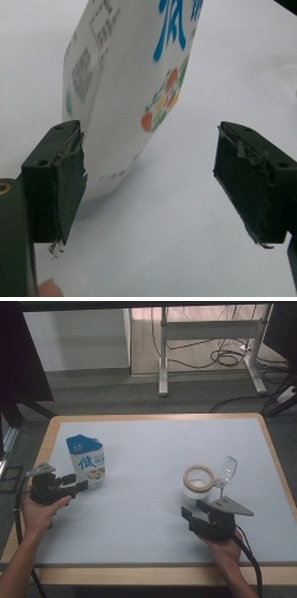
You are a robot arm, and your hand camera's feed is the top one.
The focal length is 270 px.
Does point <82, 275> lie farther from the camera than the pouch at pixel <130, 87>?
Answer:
Yep.
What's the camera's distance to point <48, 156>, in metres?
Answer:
~0.075 metres.
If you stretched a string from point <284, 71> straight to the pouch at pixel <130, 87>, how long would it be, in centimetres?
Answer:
~34.3 centimetres.
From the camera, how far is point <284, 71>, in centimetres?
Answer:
~37.3 centimetres.
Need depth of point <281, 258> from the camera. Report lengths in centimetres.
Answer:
~18.1 centimetres.
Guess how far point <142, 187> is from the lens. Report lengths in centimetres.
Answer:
~17.7 centimetres.
